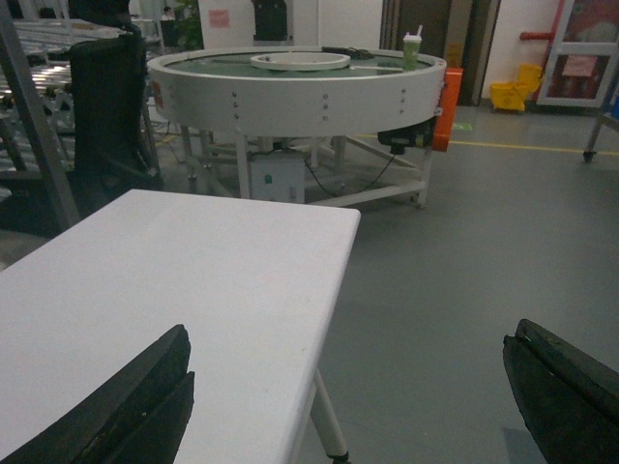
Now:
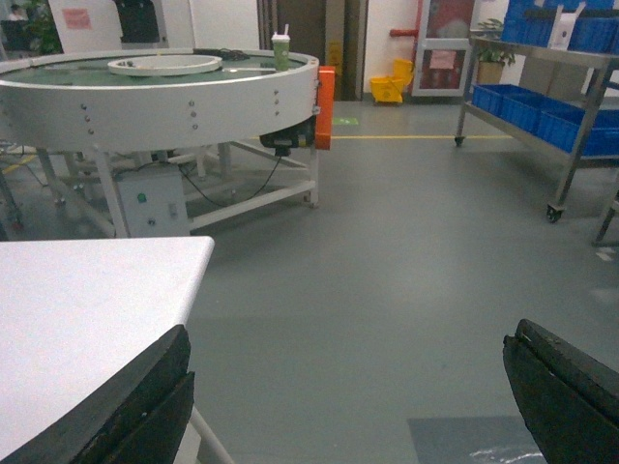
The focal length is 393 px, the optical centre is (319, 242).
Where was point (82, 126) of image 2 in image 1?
[231, 111]
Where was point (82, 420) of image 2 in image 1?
on the gripper
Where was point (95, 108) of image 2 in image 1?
[243, 96]
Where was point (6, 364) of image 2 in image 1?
[211, 283]
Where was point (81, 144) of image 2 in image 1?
[227, 126]
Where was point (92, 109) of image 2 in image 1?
[240, 97]
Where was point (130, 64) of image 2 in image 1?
[267, 59]
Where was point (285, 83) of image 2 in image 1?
[413, 83]
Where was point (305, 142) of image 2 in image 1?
[422, 142]
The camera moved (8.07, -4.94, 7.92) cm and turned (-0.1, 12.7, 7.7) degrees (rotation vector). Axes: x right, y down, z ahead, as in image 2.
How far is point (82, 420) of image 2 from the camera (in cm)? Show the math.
Match in image 1: it moves with the camera, so can't triangulate
Depth ≈ 6.8 cm
